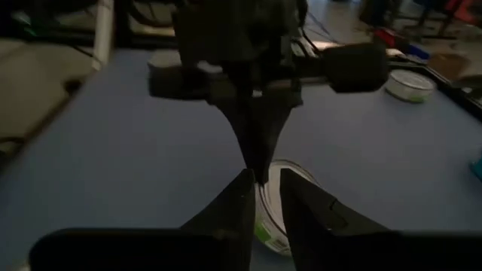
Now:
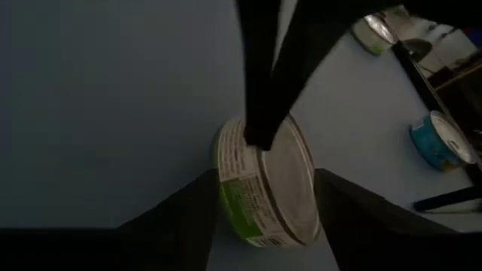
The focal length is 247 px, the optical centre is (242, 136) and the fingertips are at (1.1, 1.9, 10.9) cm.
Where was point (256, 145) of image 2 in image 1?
[258, 182]
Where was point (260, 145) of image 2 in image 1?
[258, 181]
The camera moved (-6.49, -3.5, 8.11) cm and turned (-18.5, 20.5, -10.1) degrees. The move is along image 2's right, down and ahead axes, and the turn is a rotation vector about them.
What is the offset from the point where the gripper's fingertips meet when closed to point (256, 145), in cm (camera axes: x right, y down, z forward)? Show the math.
Match in image 1: (258, 182)
Lens distortion: small
Without the rotation = (258, 182) rotated by (18.5, -20.5, 10.1) degrees = (166, 95)
Disparity in x = 166 - 256 = -90 px
Pixels from centre = 166 - 242 = -76 px
Depth = (focal length × move right - pixels from centre × move ahead) / disparity = (247 × (-6.49) - (-76) × 8.11) / (-90) = (-1603.03 - (-616.36)) / (-90) = -986.67 / (-90) = 11.0 cm
Right of the camera = (x - centre x) × depth / focal length = (256 - 242) × 11.0 / 247 = 0.6 cm
Down from the camera = (y - centre y) × depth / focal length = (145 - 136) × 11.0 / 247 = 0.4 cm
Offset = (right, down, depth) - fingertips = (0.6, 0.4, 11.0) - (1.1, 1.9, 10.9) = (-0.5, -1.5, 0.1) cm
Between the fingers? maybe
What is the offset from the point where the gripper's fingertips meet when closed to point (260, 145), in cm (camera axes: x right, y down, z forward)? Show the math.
Match in image 1: (258, 181)
Lens distortion: small
Without the rotation = (258, 181) rotated by (18.5, -20.5, 10.1) degrees = (166, 94)
Disparity in x = 166 - 260 = -94 px
Pixels from centre = 166 - 242 = -76 px
Depth = (focal length × move right - pixels from centre × move ahead) / disparity = (247 × (-6.49) - (-76) × 8.11) / (-94) = (-1603.03 - (-616.36)) / (-94) = -986.67 / (-94) = 10.5 cm
Right of the camera = (x - centre x) × depth / focal length = (260 - 242) × 10.5 / 247 = 0.8 cm
Down from the camera = (y - centre y) × depth / focal length = (145 - 136) × 10.5 / 247 = 0.4 cm
Offset = (right, down, depth) - fingertips = (0.8, 0.4, 10.5) - (1.1, 1.9, 10.9) = (-0.3, -1.5, -0.4) cm
Between the fingers? maybe
